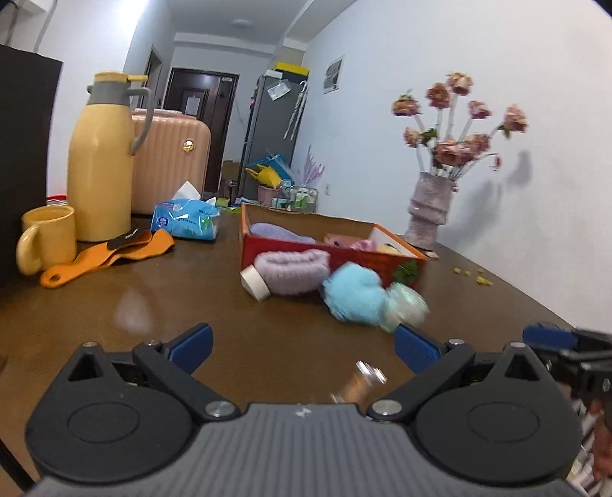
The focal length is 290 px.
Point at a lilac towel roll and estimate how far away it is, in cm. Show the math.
Position in the image: (290, 273)
Endpoints: (260, 275), (329, 270)
Size in the image = sqrt((329 - 260)^2 + (275 - 270)^2) = 69 px
Physical size ≈ 9.3 cm
Depth = focal length * physical size / size in the image = 290 * 9.3 / 69 = 39.1 cm
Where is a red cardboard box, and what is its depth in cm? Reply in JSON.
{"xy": [404, 268], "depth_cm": 48.8}
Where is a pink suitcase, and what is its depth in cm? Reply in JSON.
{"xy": [173, 156], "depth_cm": 56.1}
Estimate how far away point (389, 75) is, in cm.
142.2
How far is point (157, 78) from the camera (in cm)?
316.8
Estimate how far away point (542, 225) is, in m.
0.628
